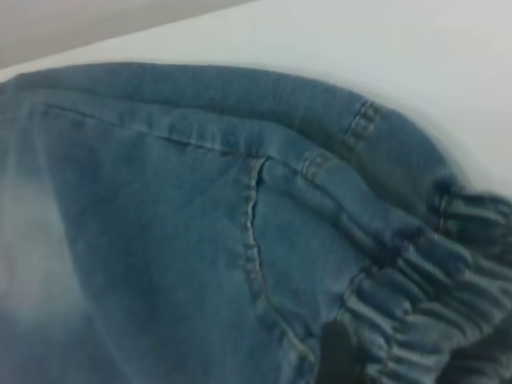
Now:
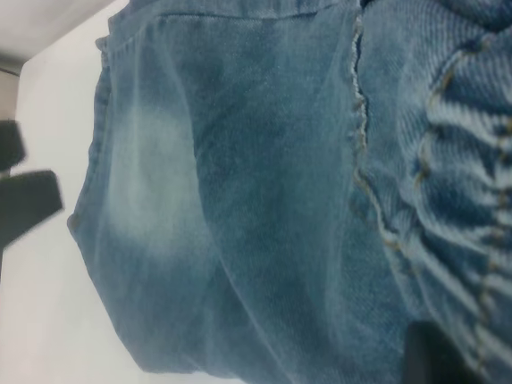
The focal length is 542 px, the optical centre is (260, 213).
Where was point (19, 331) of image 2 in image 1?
out of view
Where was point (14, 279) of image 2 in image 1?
out of view
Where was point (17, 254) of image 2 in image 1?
out of view
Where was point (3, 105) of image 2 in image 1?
out of view
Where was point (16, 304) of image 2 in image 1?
out of view
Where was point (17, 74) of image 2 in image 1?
out of view
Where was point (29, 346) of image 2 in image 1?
out of view
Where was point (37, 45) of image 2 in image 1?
out of view
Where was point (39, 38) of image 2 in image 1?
out of view
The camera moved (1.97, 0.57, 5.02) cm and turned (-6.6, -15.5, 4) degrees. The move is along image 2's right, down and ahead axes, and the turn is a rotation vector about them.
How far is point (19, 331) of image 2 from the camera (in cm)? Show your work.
In image 1: out of view, so can't triangulate
Depth by eye ≈ 71.6 cm
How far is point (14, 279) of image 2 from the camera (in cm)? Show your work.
In image 1: out of view, so can't triangulate
Depth by eye ≈ 75.2 cm
